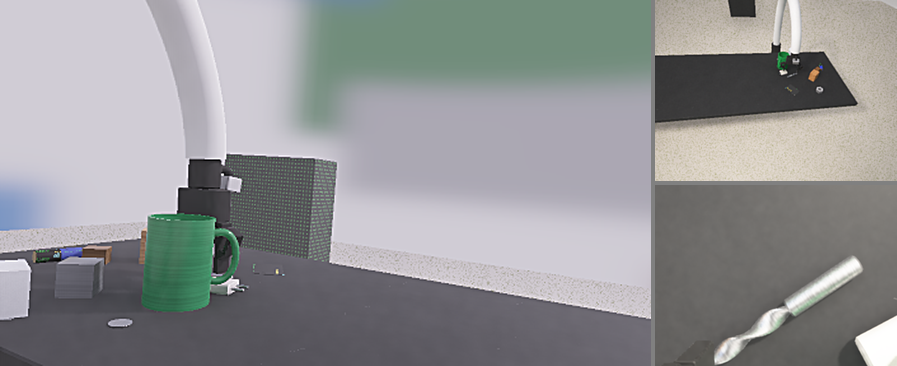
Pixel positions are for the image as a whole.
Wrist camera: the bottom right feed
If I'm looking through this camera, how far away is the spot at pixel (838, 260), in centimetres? 13.7 cm
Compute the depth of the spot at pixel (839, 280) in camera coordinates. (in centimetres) 12.7 cm
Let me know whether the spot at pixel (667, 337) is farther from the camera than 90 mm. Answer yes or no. yes
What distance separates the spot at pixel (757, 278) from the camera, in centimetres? 13.9 cm
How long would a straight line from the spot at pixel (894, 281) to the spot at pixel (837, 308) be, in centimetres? 3.4 cm
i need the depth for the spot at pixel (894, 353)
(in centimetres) 12.4 cm
